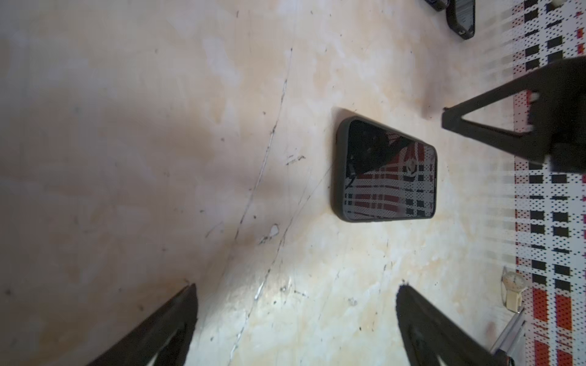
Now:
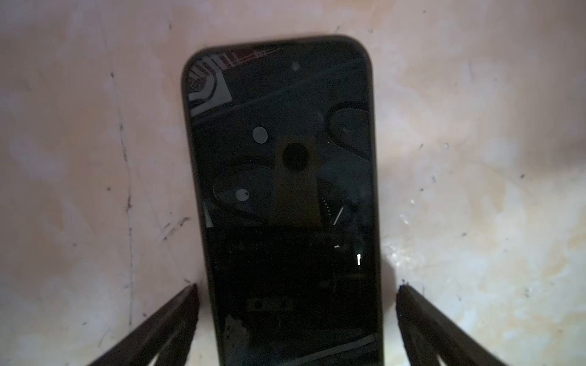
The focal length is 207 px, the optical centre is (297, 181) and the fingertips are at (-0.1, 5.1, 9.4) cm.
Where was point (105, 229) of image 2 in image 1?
[251, 139]
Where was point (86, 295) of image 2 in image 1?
[214, 185]
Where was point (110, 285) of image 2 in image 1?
[237, 184]
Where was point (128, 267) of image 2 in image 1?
[256, 174]
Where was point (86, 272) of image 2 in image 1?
[223, 166]
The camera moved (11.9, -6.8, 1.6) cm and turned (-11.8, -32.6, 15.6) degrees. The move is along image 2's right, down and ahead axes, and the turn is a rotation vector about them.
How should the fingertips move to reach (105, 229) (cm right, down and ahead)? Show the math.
Match in image 1: (251, 139)
Lens distortion: small
With the camera's turn undone = (251, 139) rotated by (11.8, 32.6, -15.6) degrees = (355, 88)
Shift in x = 355 − 105 = 250 px
Pixels from centre = 355 − 297 = 58 px
Depth = (focal length × move right − pixels from centre × move ahead) / shift = (207 × 11.9 − 58 × 1.6) / 250 = (2463.3 − 92.8) / 250 = 2370.5 / 250 = 9.5 cm
Right of the camera = (x − centre x) × depth / focal length = (105 − 297) × 9.5 / 207 = -8.8 cm
Down from the camera = (y − centre y) × depth / focal length = (229 − 181) × 9.5 / 207 = 2.2 cm
Offset = (right, down, depth) − fingertips = (-8.8, 2.2, 9.5) − (-0.1, 5.1, 9.4) = (-8.7, -2.9, 0.1) cm
Between the fingers? no
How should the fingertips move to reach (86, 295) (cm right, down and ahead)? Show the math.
Match in image 1: (214, 185)
Lens distortion: small
With the camera's turn undone = (214, 185) rotated by (11.8, 32.6, -15.6) degrees = (333, 148)
Shift in x = 333 − 86 = 247 px
Pixels from centre = 333 − 297 = 36 px
Depth = (focal length × move right − pixels from centre × move ahead) / shift = (207 × 11.9 − 36 × 1.6) / 247 = (2463.3 − 57.6) / 247 = 2405.7 / 247 = 9.7 cm
Right of the camera ≈ -10.0 cm
Down from the camera ≈ 5.1 cm
Offset = (right, down, depth) − fingertips = (-10.0, 5.1, 9.7) − (-0.1, 5.1, 9.4) = (-9.9, 0.0, 0.3) cm
Between the fingers? no
